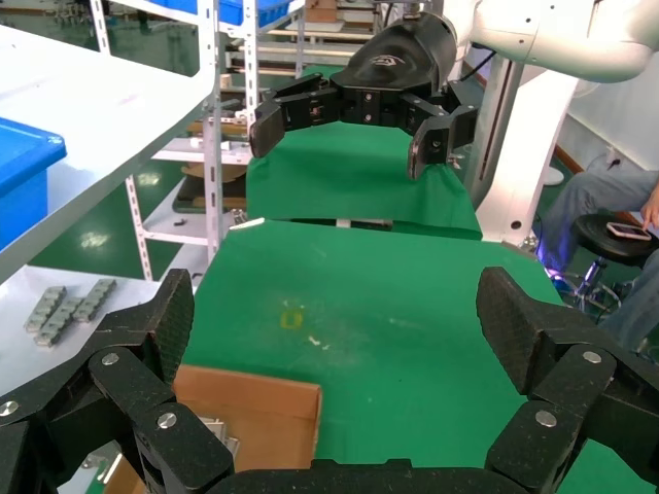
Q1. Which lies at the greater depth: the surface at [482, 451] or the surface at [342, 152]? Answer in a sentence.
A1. The surface at [342, 152] is further away.

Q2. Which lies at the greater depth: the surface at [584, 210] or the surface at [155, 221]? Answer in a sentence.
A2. The surface at [584, 210] is further away.

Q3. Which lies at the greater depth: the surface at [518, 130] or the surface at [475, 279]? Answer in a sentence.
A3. The surface at [518, 130] is further away.

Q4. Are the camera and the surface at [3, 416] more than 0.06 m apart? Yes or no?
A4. yes

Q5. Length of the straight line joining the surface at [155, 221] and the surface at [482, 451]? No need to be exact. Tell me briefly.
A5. Roughly 1.5 m.

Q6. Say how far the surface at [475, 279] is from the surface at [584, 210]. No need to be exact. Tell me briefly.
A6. Best guess: 1.5 m.

